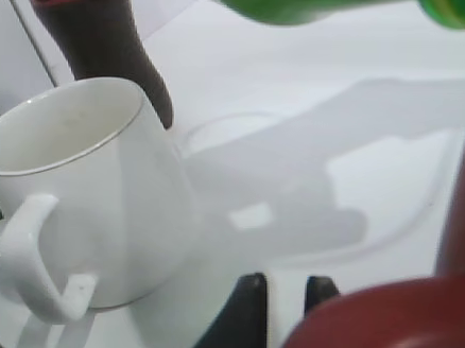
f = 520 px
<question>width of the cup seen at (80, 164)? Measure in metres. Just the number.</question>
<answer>0.088</answer>
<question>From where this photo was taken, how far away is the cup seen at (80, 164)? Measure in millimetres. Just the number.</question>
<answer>225</answer>
